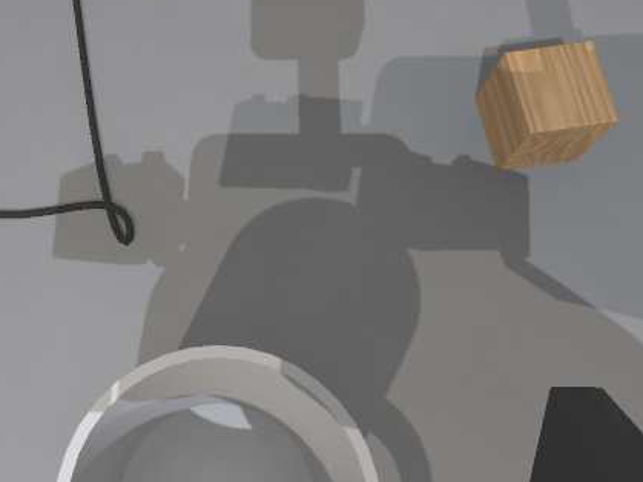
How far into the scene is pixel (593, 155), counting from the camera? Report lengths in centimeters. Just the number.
31.9
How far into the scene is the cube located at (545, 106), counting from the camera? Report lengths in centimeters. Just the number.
28.3
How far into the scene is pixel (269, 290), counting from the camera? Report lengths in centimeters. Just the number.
28.0
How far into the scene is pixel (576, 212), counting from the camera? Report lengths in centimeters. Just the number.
30.9
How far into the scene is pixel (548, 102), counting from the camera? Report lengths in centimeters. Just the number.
28.4
